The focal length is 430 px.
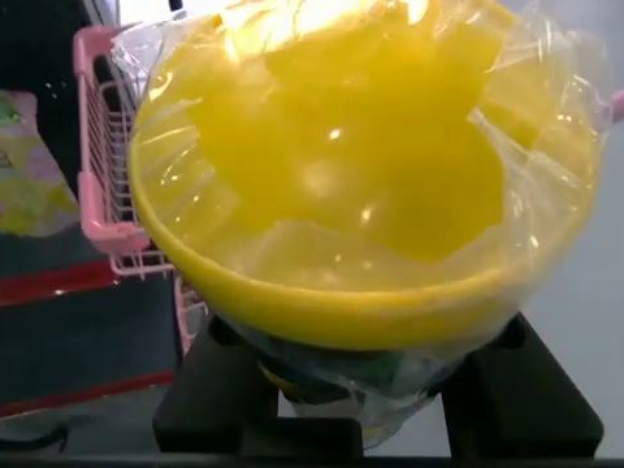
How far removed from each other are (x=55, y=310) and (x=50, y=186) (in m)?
0.518

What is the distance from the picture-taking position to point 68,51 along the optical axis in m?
0.617

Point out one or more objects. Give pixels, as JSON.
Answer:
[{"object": "yellow lid", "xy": [332, 169]}]

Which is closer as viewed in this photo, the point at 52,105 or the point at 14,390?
the point at 52,105

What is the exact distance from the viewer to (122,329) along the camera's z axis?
933mm

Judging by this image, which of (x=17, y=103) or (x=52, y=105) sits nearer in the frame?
(x=17, y=103)

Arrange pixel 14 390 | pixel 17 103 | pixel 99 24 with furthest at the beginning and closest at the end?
pixel 14 390 > pixel 99 24 > pixel 17 103

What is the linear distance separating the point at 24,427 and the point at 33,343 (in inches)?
8.28

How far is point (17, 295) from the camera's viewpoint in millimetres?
584

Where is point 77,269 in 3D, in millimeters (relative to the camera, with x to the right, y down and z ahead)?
(-322, 49, 581)

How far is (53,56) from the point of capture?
62.3 cm

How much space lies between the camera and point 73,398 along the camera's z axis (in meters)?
0.898

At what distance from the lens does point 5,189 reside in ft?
1.726

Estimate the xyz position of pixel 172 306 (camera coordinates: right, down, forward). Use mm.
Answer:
(-319, 165, 966)

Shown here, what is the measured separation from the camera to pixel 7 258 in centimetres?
57.4

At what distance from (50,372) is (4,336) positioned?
0.131m

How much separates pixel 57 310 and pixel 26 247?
1.389 feet

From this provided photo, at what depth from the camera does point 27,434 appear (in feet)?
3.133
